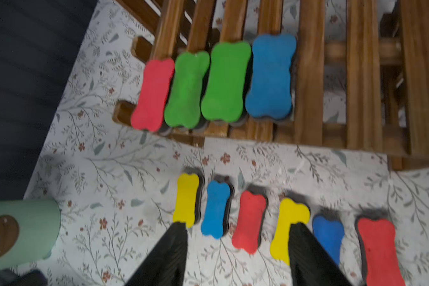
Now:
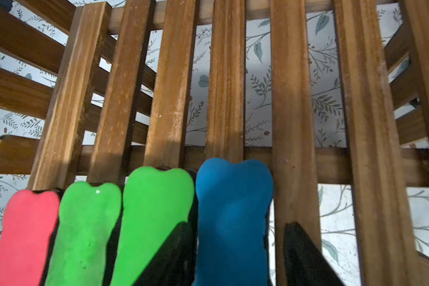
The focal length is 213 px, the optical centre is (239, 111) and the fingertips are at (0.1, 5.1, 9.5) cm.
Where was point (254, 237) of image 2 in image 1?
[284, 67]
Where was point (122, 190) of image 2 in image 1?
[209, 55]
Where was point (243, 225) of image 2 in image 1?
[278, 64]
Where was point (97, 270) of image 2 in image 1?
[197, 90]
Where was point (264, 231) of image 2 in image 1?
[290, 66]
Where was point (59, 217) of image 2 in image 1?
[175, 69]
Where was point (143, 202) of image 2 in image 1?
[222, 58]
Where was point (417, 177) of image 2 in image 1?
[390, 54]
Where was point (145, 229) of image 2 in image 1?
[223, 70]
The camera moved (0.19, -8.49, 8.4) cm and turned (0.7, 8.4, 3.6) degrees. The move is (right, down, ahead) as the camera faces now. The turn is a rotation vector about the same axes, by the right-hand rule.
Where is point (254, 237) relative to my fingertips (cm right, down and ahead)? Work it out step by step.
Match in image 1: (284, 67)
Lens distortion: small
Without the rotation = (284, 67) rotated by (-0.7, -8.4, -3.6) degrees = (249, 69)
Parallax in y = 69 − 237 = -168 px
Pixels from centre = 69 − 111 = -42 px
Depth = (focal length × move down − pixels from centre × move ahead) / parallax = (213 × (-8.49) − (-42) × 8.4) / (-168) = (-1808.37 − (-352.8)) / (-168) = -1455.57 / (-168) = 8.7 cm
Right of the camera ≈ 0.6 cm
Down from the camera ≈ 4.8 cm
From the fingertips = (right, down, depth) − fingertips = (0.6, 4.8, 8.7) − (0.1, 5.1, 9.5) = (0.5, -0.3, -0.8) cm
Between the fingers? yes
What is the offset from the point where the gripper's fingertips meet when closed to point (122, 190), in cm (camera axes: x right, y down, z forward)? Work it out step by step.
Match in image 1: (209, 55)
Lens distortion: small, but non-square pixels can throw off triangulation
Depth by eye ≈ 11.5 cm
Right of the camera ≈ -6.3 cm
Down from the camera ≈ 3.9 cm
From the fingertips = (right, down, depth) − fingertips = (-6.3, 3.9, 11.5) − (0.1, 5.1, 9.5) = (-6.4, -1.2, 2.0) cm
Between the fingers? no
